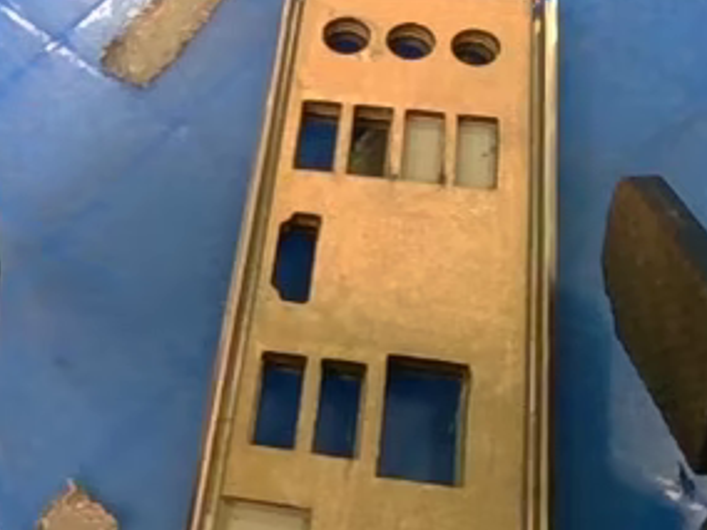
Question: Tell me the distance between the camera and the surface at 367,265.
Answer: Approx. 6.6 inches

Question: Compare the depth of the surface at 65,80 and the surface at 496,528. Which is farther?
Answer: The surface at 65,80

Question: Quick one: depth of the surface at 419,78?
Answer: Approx. 7.2 inches

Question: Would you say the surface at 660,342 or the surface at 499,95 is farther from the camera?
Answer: The surface at 499,95

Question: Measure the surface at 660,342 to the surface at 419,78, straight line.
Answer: Approx. 2.5 inches

